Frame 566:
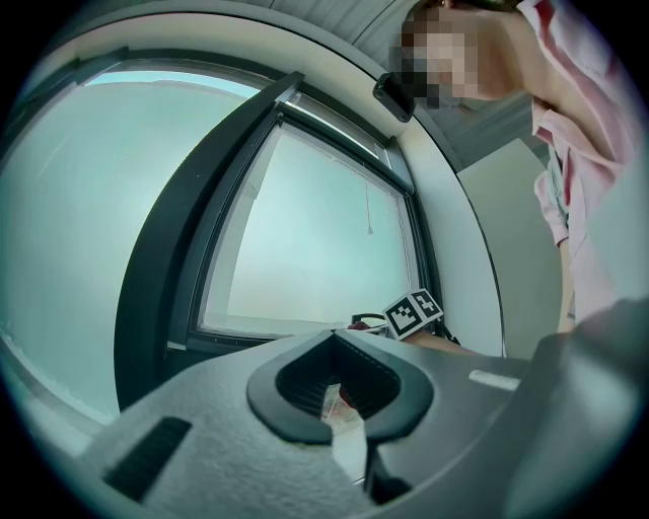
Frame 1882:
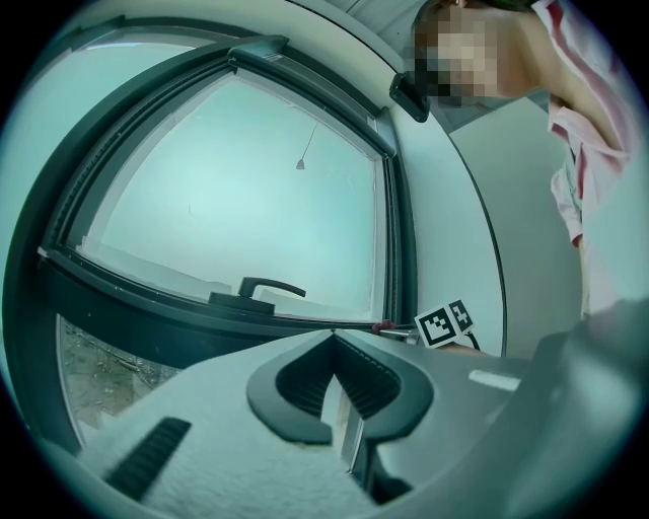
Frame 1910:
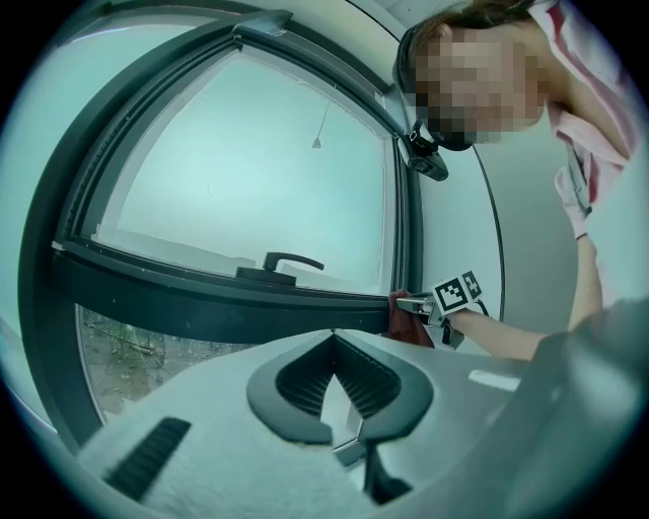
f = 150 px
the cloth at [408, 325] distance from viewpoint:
35.4 centimeters.
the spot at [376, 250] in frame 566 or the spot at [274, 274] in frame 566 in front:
The spot at [274, 274] in frame 566.
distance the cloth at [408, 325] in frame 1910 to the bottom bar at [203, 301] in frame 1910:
45.5 centimeters.
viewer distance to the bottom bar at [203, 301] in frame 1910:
21.1 centimeters.
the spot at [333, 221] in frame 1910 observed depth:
47.0 centimeters.
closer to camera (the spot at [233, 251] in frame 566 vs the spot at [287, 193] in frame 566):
The spot at [233, 251] in frame 566.
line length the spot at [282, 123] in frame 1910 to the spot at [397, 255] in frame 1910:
58.9 centimeters.
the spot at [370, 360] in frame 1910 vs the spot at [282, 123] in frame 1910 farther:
The spot at [282, 123] in frame 1910.
